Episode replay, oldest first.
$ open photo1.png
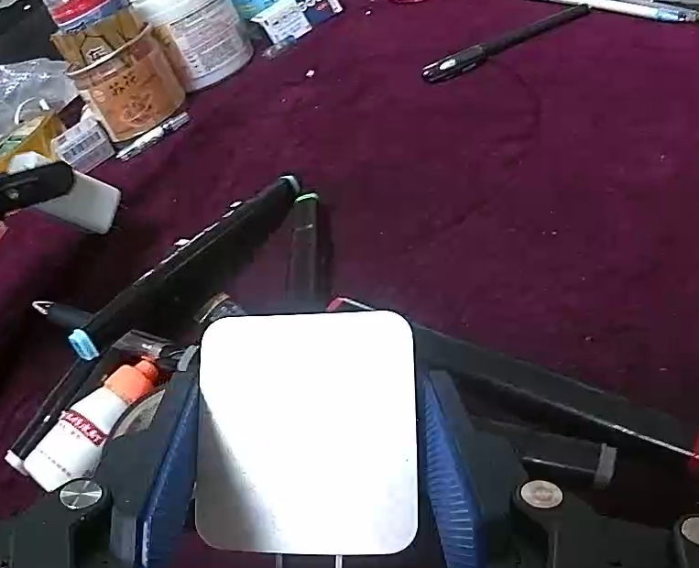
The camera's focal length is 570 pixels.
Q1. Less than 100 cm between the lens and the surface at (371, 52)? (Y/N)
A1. Y.

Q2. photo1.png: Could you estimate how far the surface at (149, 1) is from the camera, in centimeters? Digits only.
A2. 42.2

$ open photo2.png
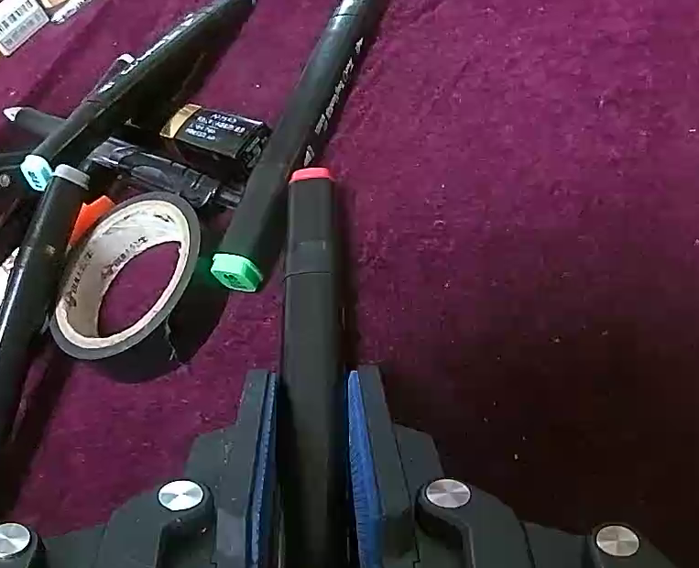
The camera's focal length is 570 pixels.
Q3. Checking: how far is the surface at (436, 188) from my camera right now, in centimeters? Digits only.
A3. 15.6

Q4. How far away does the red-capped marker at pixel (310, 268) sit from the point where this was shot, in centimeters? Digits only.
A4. 13.6

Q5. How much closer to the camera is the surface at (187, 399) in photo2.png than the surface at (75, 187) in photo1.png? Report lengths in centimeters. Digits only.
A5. 12.2

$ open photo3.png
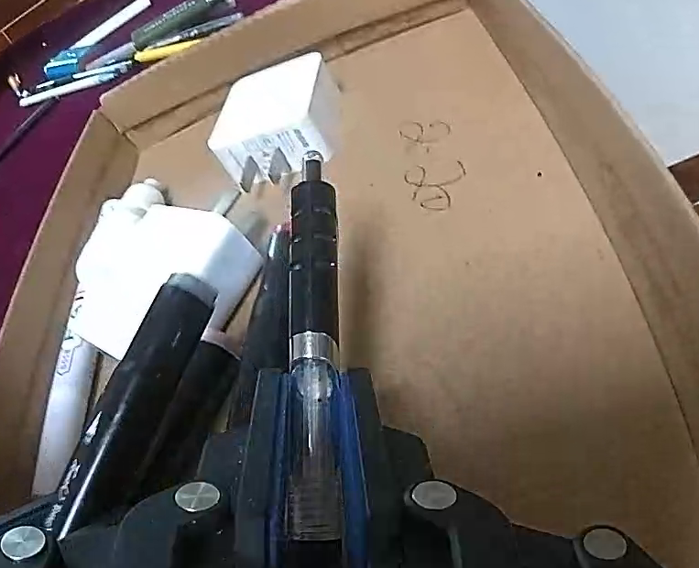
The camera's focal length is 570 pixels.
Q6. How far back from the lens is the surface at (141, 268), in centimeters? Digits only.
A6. 17.6

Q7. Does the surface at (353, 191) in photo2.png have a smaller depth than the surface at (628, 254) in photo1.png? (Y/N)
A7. Y.

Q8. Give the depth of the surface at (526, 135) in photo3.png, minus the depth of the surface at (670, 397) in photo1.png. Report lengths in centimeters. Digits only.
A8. 2.6

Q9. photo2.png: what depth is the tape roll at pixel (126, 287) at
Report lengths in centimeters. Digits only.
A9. 17.3

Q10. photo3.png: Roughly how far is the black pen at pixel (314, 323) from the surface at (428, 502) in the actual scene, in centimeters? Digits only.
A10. 5.2

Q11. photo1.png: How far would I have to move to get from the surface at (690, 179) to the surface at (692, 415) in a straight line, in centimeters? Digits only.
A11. 11.6

